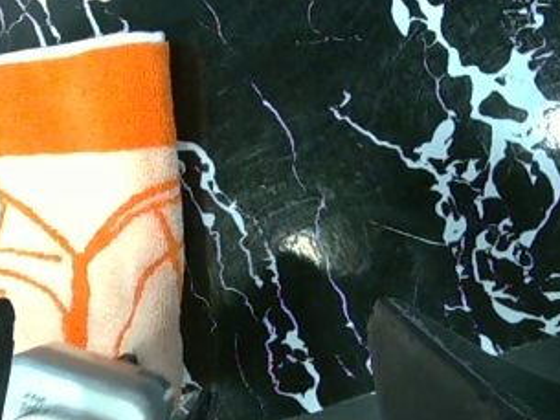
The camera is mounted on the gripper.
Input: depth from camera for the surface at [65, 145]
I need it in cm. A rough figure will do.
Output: About 34cm.
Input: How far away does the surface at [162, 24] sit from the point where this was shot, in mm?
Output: Its depth is about 341mm.
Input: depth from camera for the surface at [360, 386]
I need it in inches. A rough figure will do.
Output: Close to 13in.
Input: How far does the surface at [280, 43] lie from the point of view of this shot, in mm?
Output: Estimated at 320mm.
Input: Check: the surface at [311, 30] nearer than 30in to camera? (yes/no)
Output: Yes
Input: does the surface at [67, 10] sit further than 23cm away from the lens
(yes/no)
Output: Yes
